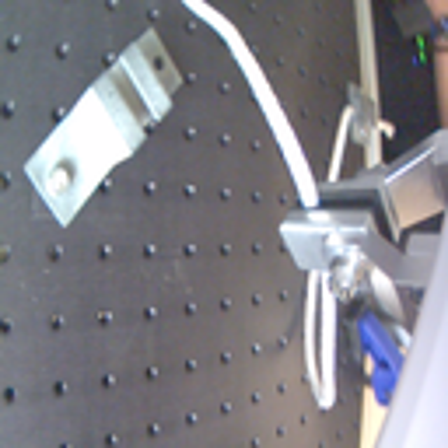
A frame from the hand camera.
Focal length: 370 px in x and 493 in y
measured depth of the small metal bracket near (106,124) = 0.156 m
